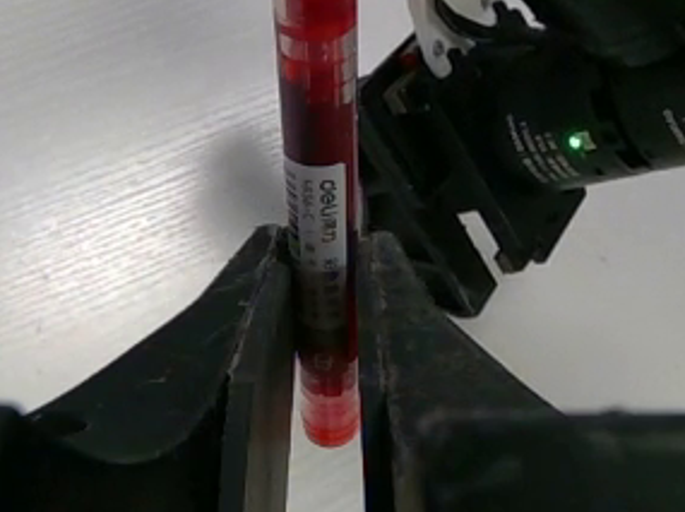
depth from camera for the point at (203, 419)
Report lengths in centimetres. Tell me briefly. From the lens, the point at (203, 419) is about 7.7 centimeters away.
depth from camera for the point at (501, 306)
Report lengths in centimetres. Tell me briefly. From the lens, the point at (501, 306) is about 45.9 centimeters away.
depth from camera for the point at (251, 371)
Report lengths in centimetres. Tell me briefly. From the lens, the point at (251, 371) is about 9.3 centimeters away.
